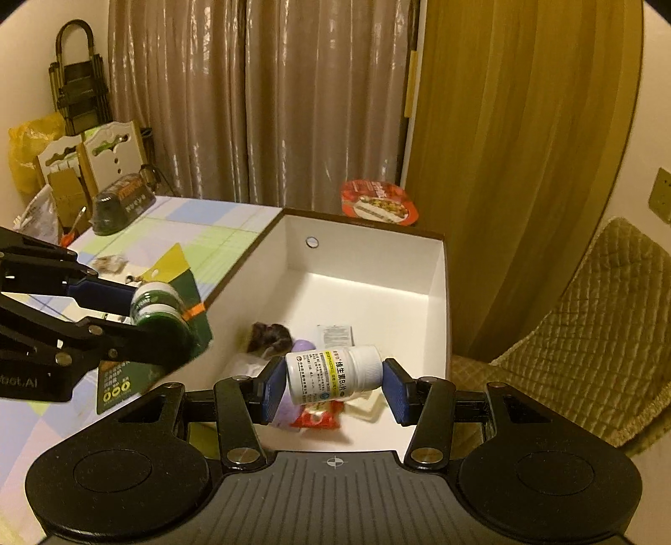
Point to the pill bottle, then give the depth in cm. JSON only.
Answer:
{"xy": [336, 373], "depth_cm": 12.7}

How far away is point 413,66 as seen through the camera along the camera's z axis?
0.73 meters

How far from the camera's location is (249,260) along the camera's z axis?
1.210 ft

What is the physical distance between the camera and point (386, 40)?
99.3 cm

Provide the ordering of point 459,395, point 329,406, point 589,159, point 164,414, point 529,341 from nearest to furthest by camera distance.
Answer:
point 164,414, point 459,395, point 329,406, point 589,159, point 529,341

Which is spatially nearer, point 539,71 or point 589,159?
point 539,71

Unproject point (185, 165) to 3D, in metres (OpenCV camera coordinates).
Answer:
(-0.849, -0.718, 1.557)

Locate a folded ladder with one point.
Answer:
[78,76]

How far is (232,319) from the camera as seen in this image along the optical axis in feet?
1.14

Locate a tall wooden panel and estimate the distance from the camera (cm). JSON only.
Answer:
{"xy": [524, 138], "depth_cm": 48.8}

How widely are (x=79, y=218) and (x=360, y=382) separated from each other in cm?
143.8

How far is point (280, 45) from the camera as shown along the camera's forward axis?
1.10 meters

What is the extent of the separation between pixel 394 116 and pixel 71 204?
4.814 feet

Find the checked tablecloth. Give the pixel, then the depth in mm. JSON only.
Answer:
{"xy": [201, 235], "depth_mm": 598}

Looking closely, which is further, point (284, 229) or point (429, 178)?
point (429, 178)

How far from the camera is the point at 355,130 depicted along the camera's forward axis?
1.30 m

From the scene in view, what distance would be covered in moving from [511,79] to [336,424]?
0.64 m

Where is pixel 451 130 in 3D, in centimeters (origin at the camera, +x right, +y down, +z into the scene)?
(22.7, -31.1, 52.5)

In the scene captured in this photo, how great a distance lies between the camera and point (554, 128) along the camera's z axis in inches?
17.76

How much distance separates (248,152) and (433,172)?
118.3 centimetres

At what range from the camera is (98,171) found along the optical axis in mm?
954
